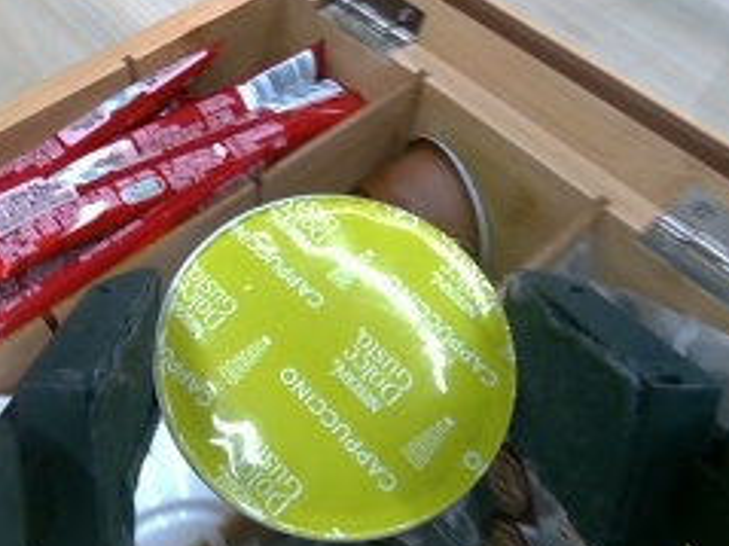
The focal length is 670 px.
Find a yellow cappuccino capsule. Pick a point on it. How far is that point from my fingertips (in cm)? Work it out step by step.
Where the fingertips would meet: at (325, 309), depth: about 11.2 cm
Yellow cappuccino capsule: at (333, 370), depth: about 8.4 cm
Ahead = object depth - fingertip depth = 8.4 - 11.2 = -2.8 cm
Right of the fingertips: about -0.1 cm
Down from the fingertips: about 0.6 cm
Distance = sqrt(ahead^2 + right^2 + down^2) = sqrt((-2.8)^2 + (-0.1)^2 + 0.6^2) = 2.9 cm
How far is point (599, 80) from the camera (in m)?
0.189
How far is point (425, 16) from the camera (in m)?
0.222
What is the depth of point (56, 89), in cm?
21.4
